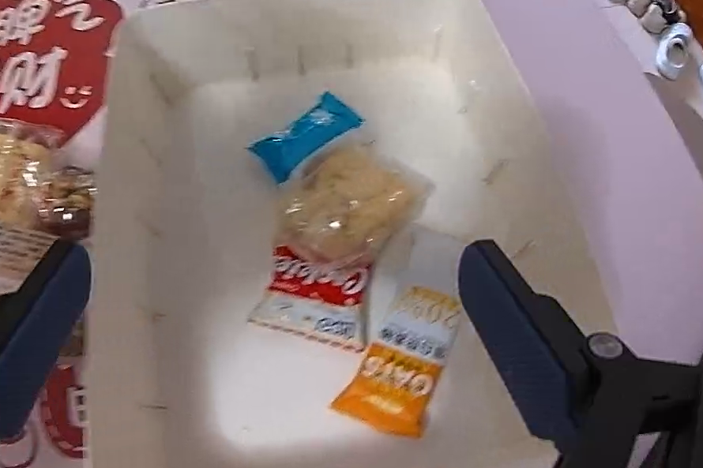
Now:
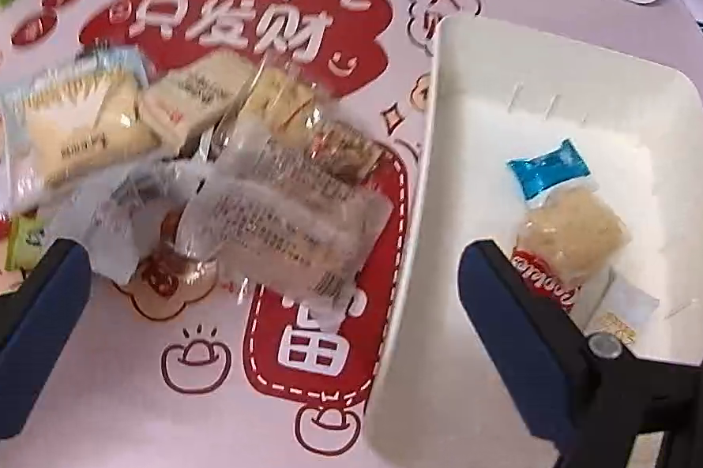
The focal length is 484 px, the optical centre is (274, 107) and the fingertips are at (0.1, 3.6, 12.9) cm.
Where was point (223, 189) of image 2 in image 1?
out of view
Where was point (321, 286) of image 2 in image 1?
[71, 349]
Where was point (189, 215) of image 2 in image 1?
out of view
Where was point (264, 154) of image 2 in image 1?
out of view
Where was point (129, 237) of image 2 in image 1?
out of view
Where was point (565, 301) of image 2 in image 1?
[349, 291]
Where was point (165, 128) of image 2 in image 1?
out of view
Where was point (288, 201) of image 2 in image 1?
[2, 278]
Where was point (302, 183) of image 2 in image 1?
[13, 254]
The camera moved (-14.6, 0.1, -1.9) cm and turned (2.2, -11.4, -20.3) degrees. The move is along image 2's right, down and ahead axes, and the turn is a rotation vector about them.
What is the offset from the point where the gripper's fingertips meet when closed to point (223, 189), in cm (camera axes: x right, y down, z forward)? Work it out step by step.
In image 1: out of view, so can't triangulate
Depth: about 28.9 cm
Right of the camera = (x - centre x) * depth / focal length = (223 - 274) * 28.9 / 484 = -3.0 cm
Down from the camera = (y - centre y) * depth / focal length = (189 - 107) * 28.9 / 484 = 4.9 cm
From the fingertips = (right, down, depth) - fingertips = (-3.0, 4.9, 28.9) - (0.1, 3.6, 12.9) = (-3.1, 1.3, 16.0) cm
Between the fingers? no
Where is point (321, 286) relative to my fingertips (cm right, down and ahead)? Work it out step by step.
In image 1: (71, 349)
Lens distortion: too large to triangulate
Depth: about 27.6 cm
Right of the camera: about 2.8 cm
Down from the camera: about 10.8 cm
From the fingertips = (right, down, depth) - fingertips = (2.8, 10.8, 27.6) - (0.1, 3.6, 12.9) = (2.7, 7.2, 14.7) cm
Between the fingers? no
